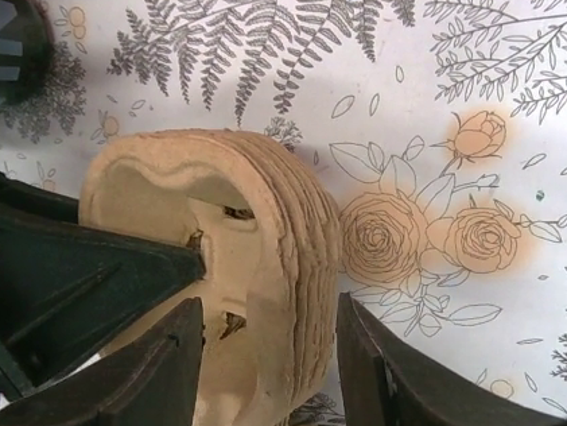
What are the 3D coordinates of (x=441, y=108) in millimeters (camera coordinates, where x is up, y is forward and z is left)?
(40, 207, -61)

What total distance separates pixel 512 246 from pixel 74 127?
0.23 meters

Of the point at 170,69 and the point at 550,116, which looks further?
the point at 170,69

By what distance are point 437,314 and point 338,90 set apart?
101mm

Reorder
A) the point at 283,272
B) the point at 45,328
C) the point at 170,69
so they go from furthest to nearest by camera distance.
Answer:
1. the point at 170,69
2. the point at 45,328
3. the point at 283,272

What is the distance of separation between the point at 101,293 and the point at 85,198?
0.119ft

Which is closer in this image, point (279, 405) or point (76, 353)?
point (279, 405)

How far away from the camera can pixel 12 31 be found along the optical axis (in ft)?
0.86

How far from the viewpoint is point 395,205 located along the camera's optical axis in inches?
8.65

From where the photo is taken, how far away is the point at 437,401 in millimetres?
76

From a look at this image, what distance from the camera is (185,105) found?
25.8cm

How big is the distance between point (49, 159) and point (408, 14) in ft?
0.69

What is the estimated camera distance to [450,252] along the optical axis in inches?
8.36

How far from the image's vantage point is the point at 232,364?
0.20 meters

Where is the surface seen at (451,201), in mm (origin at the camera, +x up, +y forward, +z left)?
(4, 210, -66)

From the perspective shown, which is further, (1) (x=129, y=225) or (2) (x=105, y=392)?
(1) (x=129, y=225)

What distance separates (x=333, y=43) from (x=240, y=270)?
0.10 m

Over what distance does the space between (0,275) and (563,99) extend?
0.675ft

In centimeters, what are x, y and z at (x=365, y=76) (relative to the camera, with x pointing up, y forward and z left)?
(5.5, 21.8, -3.3)

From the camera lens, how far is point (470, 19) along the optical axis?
7.84 inches

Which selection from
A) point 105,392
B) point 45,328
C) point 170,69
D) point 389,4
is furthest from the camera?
point 170,69

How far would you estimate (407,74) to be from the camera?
21.1 centimetres

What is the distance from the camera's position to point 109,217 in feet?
0.66
